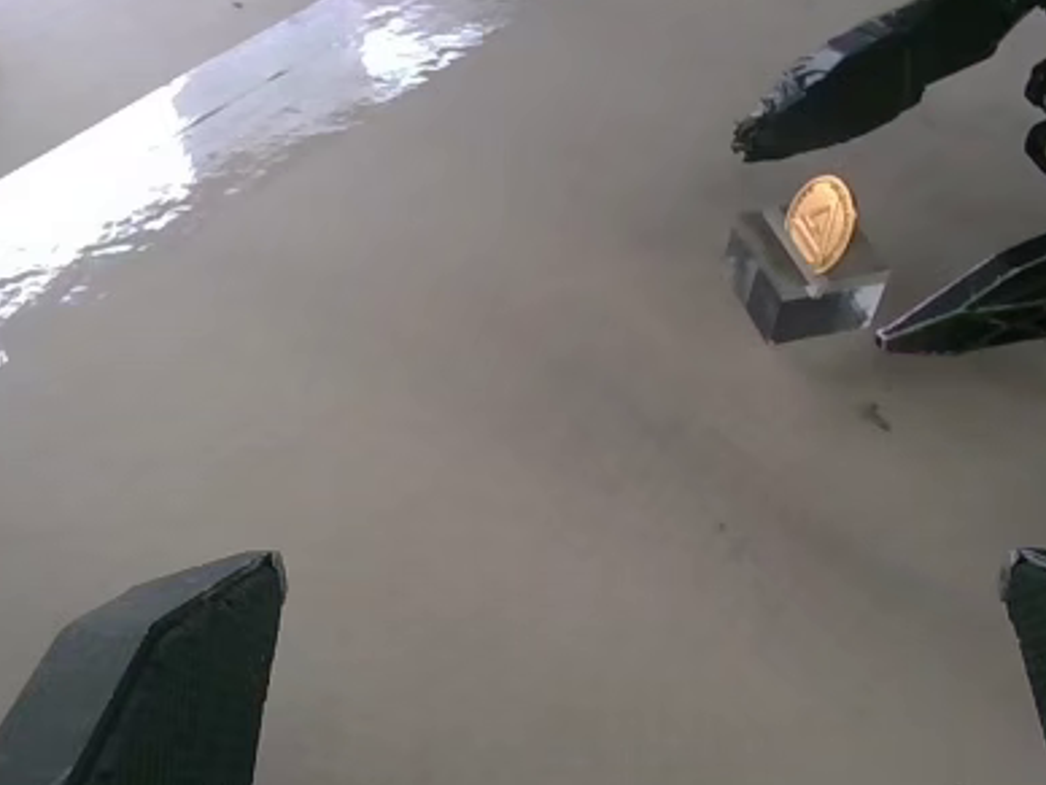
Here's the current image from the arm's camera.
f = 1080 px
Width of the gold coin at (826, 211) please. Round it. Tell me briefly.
A gripper closing on the gold coin at (826, 211) needs an opening of about 2 centimeters.
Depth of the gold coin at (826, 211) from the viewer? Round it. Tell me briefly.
From where the picture was taken, the gold coin at (826, 211) is about 25 centimeters away.
